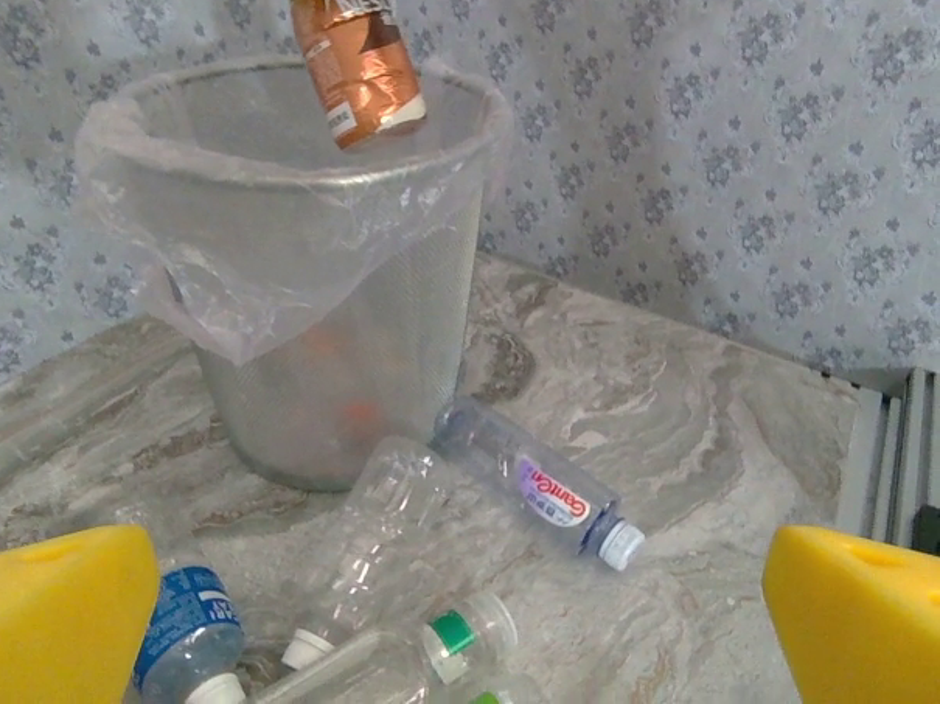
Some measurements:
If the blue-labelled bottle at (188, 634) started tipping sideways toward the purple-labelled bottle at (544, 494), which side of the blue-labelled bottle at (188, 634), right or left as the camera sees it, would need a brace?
Right.
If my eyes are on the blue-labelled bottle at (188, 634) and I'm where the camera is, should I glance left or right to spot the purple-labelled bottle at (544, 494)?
Right.
